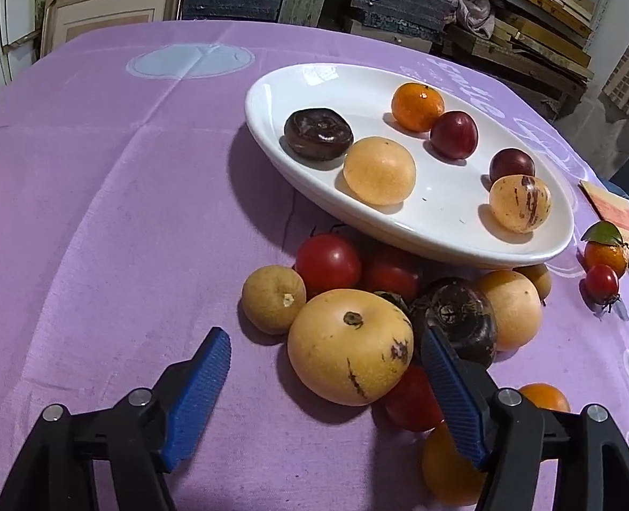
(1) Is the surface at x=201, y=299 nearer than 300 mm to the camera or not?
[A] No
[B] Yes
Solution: B
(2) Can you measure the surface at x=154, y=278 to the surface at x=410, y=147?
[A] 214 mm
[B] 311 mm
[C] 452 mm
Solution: A
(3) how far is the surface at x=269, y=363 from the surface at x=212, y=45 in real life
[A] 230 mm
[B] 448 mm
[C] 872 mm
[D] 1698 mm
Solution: B
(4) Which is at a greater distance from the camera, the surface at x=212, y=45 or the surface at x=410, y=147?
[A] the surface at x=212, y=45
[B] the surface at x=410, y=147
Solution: A
